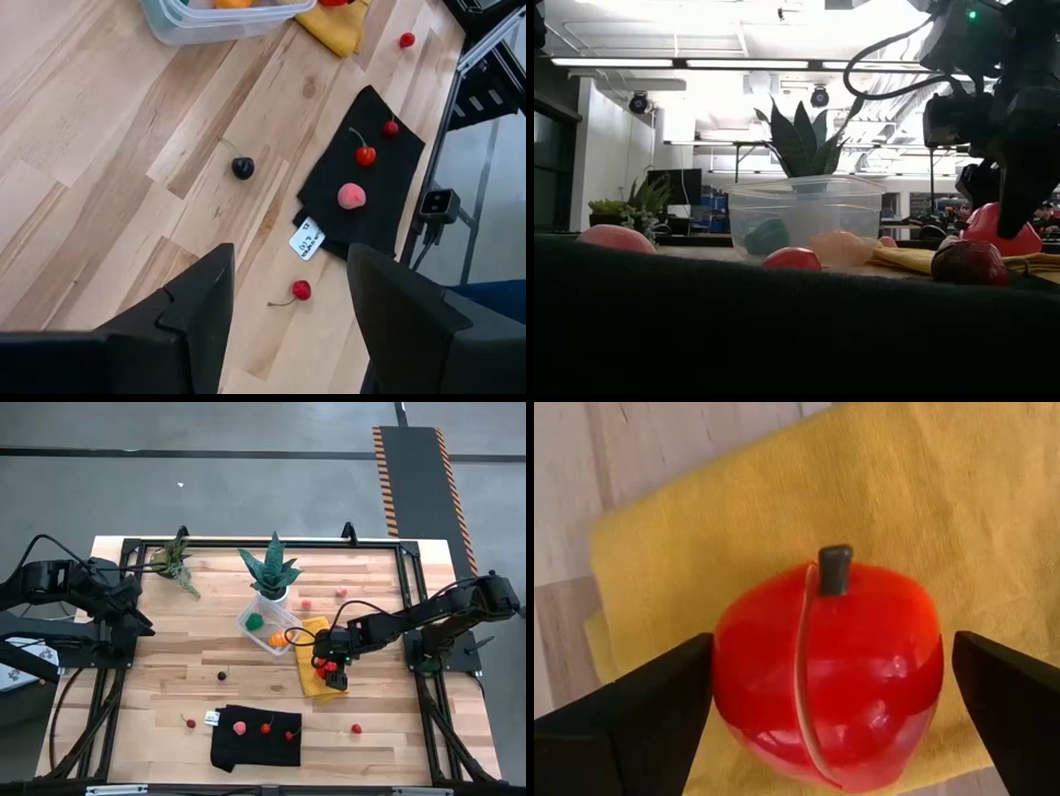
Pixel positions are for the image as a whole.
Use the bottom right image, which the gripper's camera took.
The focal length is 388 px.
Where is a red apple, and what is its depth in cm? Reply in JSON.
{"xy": [826, 670], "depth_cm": 8.3}
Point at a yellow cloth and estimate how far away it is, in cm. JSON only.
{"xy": [986, 498], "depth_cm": 11.3}
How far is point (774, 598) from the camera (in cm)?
9.5
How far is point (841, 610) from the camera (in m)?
0.089
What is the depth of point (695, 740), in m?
0.091
